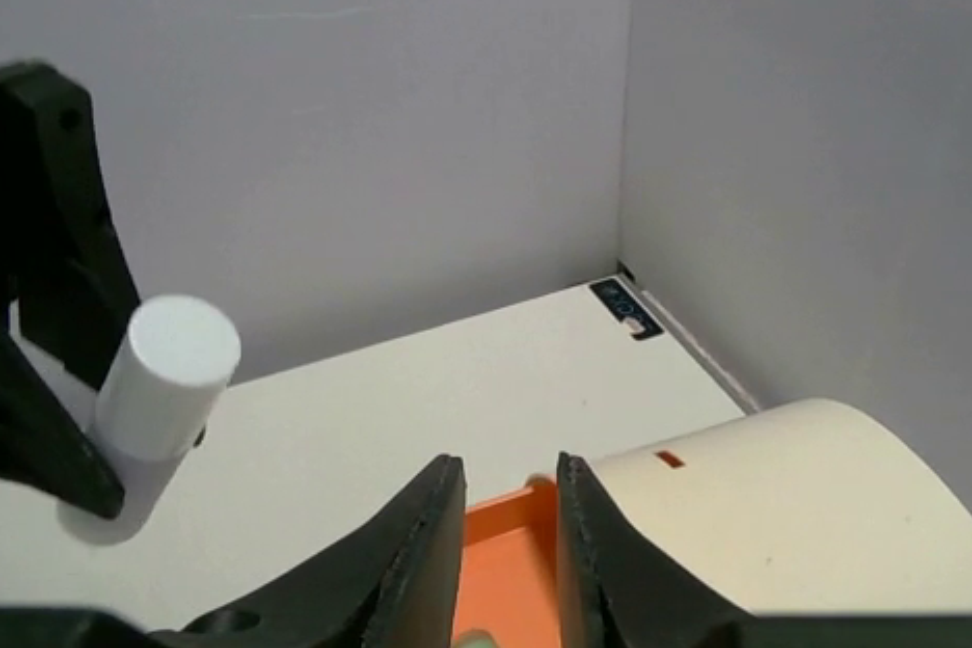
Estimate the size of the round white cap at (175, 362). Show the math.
Actual size: about 5.0 cm
Edges: (135, 457), (201, 302)
Apparent size = sqrt((201 - 135)^2 + (457 - 302)^2) = 168 px
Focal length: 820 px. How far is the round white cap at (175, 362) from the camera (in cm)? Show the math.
Distance = focal length * actual size / apparent size = 820 * 5.0 / 168 = 24.4 cm
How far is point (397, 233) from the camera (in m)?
0.823
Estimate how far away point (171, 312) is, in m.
0.228
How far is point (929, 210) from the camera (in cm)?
53.6
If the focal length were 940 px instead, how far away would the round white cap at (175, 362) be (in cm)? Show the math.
Distance = focal length * actual size / apparent size = 940 * 5.0 / 168 = 28.0 cm
